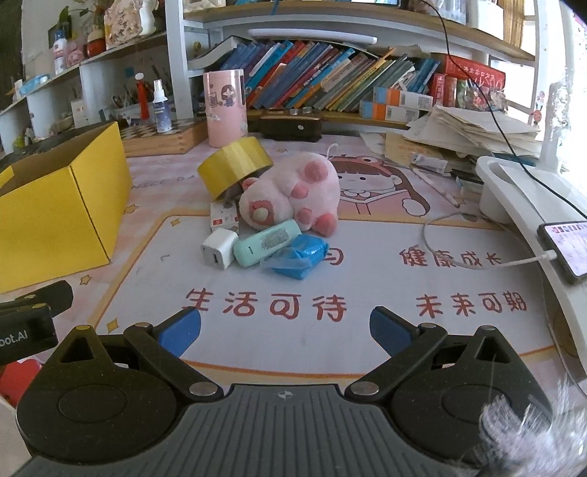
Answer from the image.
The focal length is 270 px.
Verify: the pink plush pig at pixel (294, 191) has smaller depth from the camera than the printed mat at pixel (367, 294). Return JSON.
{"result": false}
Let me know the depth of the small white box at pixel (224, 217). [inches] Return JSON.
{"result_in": 11.5}
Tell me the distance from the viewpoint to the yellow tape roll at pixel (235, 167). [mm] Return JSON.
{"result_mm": 288}
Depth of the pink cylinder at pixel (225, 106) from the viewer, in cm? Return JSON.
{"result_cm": 47.6}
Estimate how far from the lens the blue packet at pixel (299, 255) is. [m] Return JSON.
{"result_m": 0.226}
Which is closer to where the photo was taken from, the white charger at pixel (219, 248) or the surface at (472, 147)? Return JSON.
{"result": "white charger at pixel (219, 248)"}
